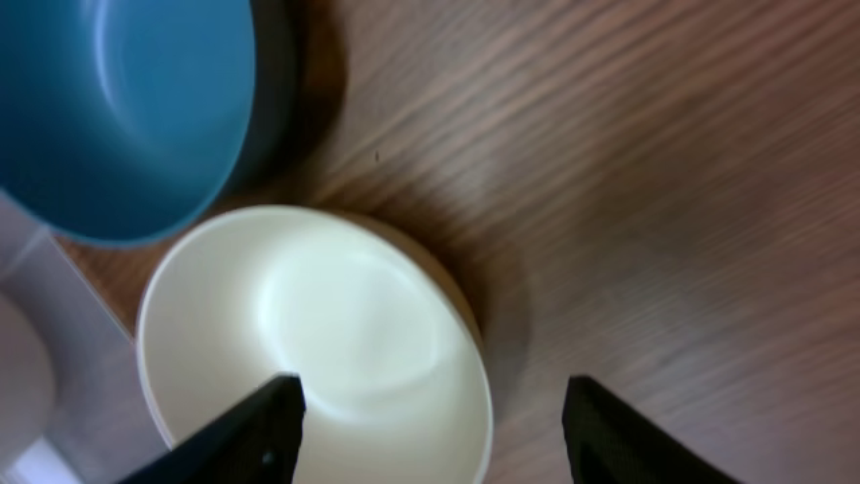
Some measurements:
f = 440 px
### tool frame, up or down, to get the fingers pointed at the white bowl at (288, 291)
down

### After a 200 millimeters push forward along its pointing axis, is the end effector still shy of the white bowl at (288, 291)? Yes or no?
no

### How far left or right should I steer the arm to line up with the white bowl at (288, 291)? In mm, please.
79 millimeters left

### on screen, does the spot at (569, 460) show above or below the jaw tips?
below

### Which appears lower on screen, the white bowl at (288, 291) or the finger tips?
the finger tips

